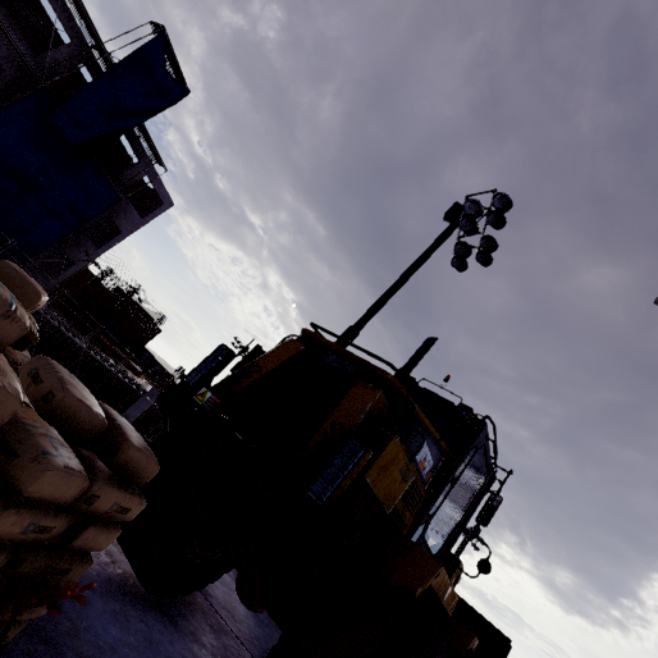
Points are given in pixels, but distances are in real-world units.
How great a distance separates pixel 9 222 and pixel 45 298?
2835 centimetres

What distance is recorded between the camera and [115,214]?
3158 cm

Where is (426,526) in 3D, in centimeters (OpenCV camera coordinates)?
(127, 250, 520)

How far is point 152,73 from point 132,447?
3045 centimetres

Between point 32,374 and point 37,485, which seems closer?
point 37,485

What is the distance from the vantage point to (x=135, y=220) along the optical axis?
33000 mm

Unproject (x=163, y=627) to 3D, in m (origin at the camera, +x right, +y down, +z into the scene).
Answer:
(-1.68, 3.07, 4.41)

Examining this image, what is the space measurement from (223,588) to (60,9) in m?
29.8

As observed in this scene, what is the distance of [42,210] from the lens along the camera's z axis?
2613 centimetres

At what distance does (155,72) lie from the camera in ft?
85.5

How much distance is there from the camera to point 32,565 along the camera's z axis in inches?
88.2

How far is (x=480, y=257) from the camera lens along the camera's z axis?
518 inches

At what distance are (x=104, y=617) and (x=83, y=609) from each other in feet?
0.78

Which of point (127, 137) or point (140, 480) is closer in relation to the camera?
point (140, 480)

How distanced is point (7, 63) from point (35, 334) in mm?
28311

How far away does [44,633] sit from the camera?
303 centimetres

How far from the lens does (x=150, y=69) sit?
2576 cm

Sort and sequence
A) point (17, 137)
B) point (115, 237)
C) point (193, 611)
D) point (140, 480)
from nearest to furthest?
point (140, 480) < point (193, 611) < point (17, 137) < point (115, 237)

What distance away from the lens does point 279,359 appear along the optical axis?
4.14m

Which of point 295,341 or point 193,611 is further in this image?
point 193,611

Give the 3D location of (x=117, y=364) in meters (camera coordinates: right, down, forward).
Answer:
(-16.41, 2.70, 33.22)

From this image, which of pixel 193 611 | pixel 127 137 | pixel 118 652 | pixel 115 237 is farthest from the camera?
pixel 115 237

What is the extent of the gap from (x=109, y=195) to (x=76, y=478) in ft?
103
